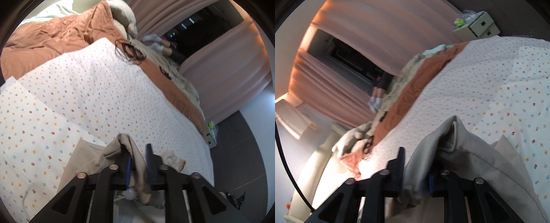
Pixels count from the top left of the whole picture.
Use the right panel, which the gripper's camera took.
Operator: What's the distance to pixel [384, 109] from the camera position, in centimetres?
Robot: approximately 116cm
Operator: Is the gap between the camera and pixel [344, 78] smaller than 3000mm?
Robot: yes
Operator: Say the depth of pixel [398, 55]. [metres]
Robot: approximately 1.30m
